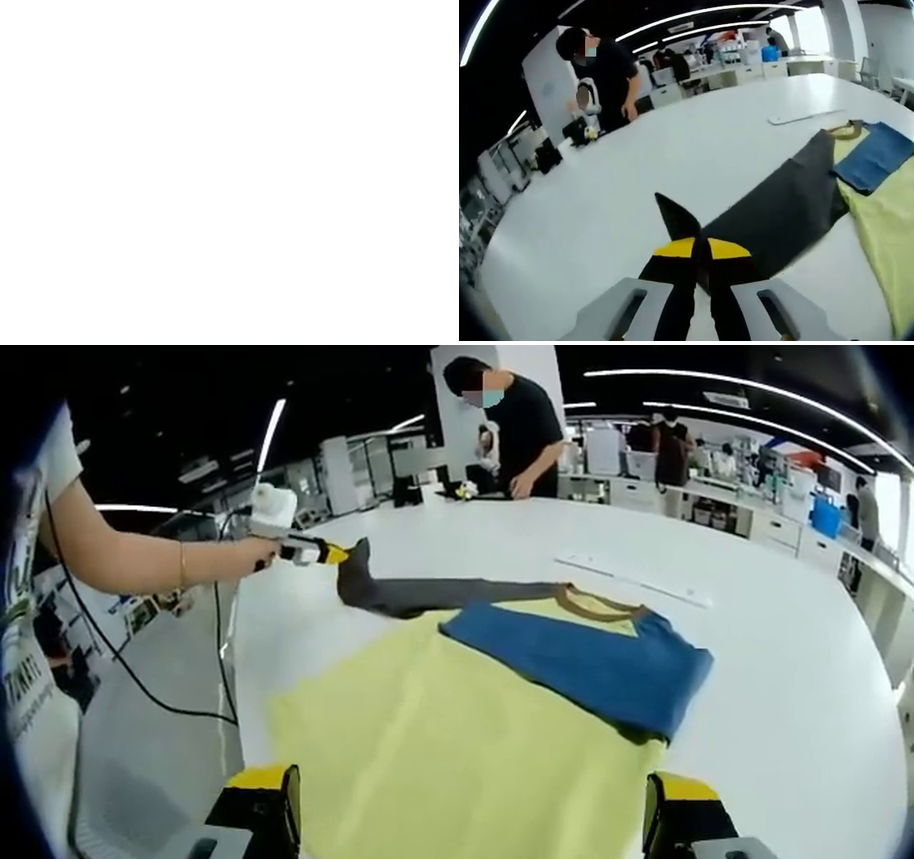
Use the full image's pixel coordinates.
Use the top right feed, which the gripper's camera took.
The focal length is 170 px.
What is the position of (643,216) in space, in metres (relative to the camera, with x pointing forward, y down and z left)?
(0.306, 0.086, 0.081)

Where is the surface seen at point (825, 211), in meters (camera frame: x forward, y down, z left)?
(0.167, 0.057, -0.183)

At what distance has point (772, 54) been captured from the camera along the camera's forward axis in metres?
1.806

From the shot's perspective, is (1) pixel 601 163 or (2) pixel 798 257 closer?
(2) pixel 798 257

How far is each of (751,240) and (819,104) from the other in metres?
0.530

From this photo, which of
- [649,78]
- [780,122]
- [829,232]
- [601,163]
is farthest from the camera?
[649,78]

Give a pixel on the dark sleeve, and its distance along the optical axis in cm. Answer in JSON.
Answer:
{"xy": [780, 207], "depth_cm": 20.7}

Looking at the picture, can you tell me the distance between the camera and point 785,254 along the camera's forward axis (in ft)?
0.520

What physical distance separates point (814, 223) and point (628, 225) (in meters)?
0.308

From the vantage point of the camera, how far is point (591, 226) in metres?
0.335

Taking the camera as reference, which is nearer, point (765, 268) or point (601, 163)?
point (765, 268)

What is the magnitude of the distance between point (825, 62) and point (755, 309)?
10.666 feet

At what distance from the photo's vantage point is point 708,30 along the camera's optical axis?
4.337 meters

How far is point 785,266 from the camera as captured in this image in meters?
0.152

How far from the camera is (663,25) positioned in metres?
3.801

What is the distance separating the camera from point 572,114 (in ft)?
7.841

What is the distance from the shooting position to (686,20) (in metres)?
3.873

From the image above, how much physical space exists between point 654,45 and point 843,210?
622.1 cm
